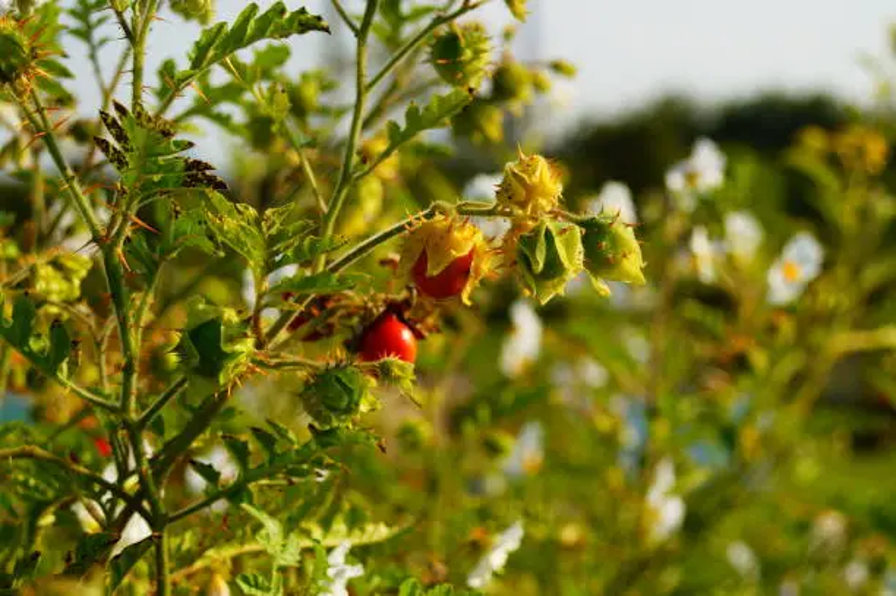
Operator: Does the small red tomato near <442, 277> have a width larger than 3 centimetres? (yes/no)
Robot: No.
